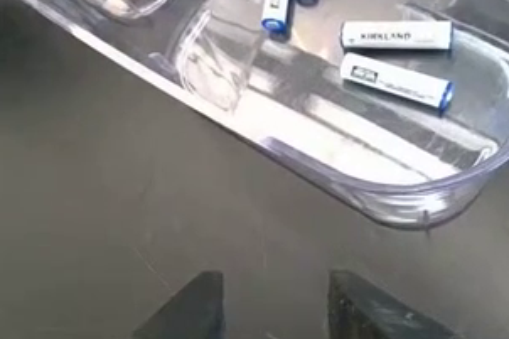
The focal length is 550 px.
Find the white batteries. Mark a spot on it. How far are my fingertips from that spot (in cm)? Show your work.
Where the fingertips would meet: pixel (274, 297), depth ≈ 10.9 cm
White batteries: pixel (395, 34), depth ≈ 21.8 cm
Forward = object depth - fingertip depth = 21.8 - 10.9 = 10.9 cm
Right of the fingertips ≈ 5.9 cm
Down from the fingertips ≈ -8.6 cm
Total distance = sqrt(forward^2 + right^2 + down^2) = sqrt(10.9^2 + 5.9^2 + (-8.6)^2) = 15.1 cm
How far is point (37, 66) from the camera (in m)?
0.299
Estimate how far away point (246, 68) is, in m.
0.249
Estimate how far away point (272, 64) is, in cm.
24.5
